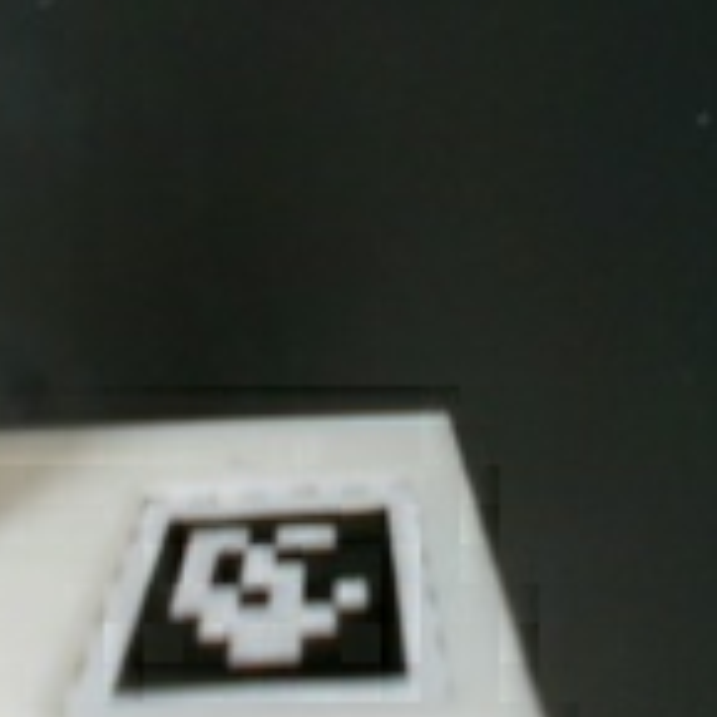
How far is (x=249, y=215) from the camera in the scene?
0.14 metres

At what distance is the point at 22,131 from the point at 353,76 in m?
0.06

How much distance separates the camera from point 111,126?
0.14 m

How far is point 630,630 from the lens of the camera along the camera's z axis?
0.17 meters

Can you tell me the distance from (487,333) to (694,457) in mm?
46

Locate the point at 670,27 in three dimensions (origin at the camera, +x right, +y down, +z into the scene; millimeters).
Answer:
(57, -34, 145)

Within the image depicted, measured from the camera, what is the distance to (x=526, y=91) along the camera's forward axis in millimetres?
144

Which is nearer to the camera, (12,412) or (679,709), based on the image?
(12,412)

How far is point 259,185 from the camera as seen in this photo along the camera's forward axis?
143 mm

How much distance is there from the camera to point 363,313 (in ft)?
0.49

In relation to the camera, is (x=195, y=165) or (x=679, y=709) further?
(x=679, y=709)

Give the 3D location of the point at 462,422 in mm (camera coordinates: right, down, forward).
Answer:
(20, 7, 154)

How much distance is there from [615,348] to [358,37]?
61 millimetres

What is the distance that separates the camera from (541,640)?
163 millimetres

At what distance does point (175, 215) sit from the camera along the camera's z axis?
0.14 meters

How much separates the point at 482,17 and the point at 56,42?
7.5cm

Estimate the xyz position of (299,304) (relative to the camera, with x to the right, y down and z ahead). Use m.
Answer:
(-0.011, -0.006, 0.147)

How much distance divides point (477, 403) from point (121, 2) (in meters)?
0.08

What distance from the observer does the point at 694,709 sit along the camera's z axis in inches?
6.67

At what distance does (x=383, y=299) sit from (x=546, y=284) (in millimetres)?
32
